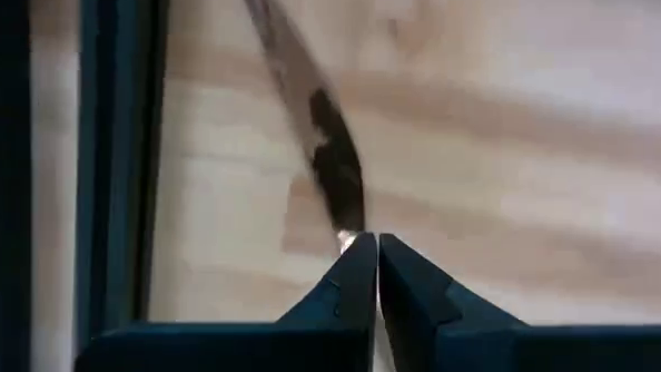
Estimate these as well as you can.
range to the black frame rail at (111, 148): 0.143 m
range to the knife at (290, 58): 0.139 m
viewer distance to point (68, 265): 0.166 m
d(the black frame rail at (111, 148), point (136, 215)): 0.029 m
point-to-point distance point (391, 59)–the knife at (290, 58): 0.038 m
depth reading for point (136, 215): 0.151 m
